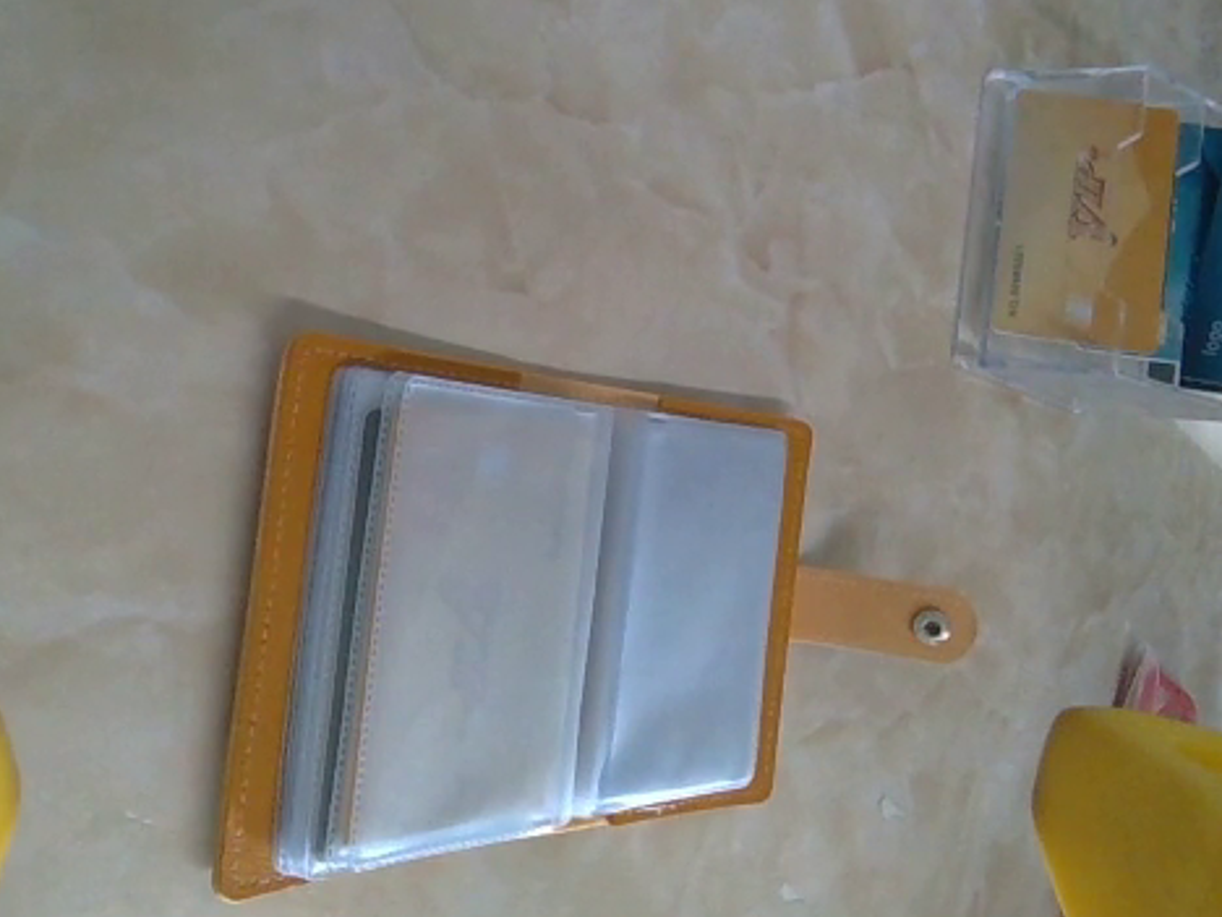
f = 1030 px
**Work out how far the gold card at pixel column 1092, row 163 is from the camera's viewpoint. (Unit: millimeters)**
~347 millimeters

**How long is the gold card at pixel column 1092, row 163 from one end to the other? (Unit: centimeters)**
~8 centimeters

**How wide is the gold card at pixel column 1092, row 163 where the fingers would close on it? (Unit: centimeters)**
~5 centimeters

